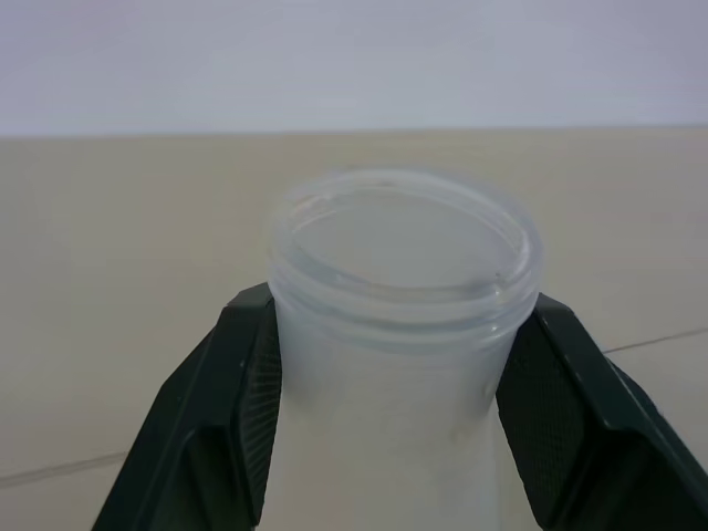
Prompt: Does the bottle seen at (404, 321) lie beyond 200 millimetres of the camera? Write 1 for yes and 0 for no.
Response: 0

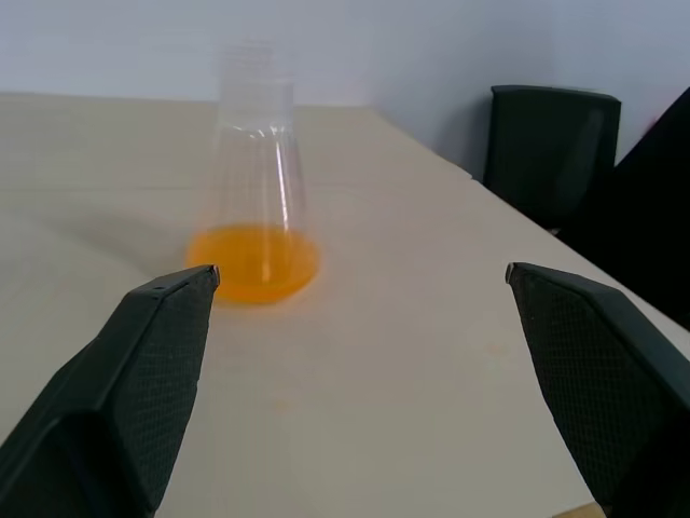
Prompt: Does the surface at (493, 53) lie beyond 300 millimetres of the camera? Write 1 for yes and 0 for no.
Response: 1

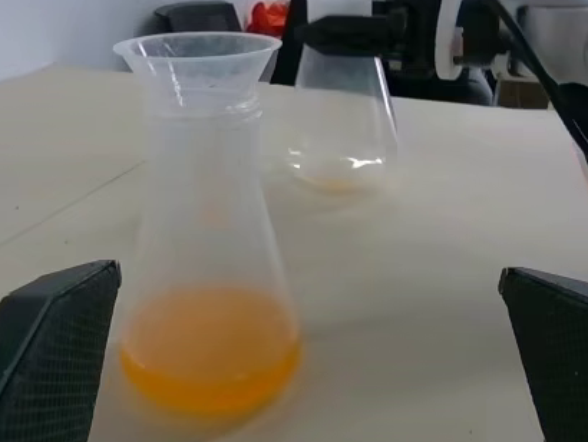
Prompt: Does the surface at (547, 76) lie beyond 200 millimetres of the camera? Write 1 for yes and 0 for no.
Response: 1

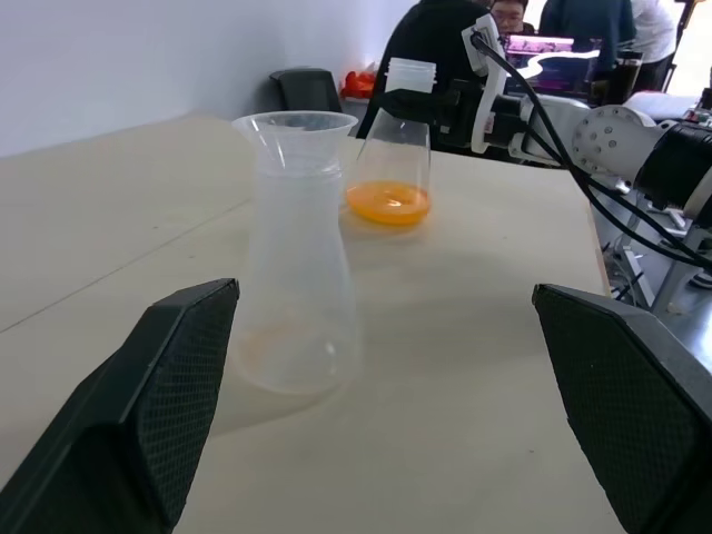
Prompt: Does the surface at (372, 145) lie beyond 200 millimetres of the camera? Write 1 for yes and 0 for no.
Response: 1

